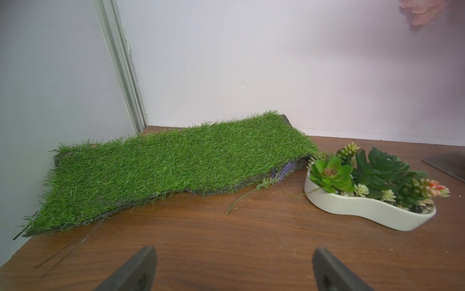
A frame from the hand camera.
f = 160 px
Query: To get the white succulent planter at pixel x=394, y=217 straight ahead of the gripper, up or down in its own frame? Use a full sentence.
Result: In the gripper frame, the vertical direction toward the white succulent planter at pixel x=394, y=217 is down.
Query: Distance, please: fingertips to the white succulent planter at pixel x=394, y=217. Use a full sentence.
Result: The separation between the fingertips and the white succulent planter at pixel x=394, y=217 measures 0.266 metres.
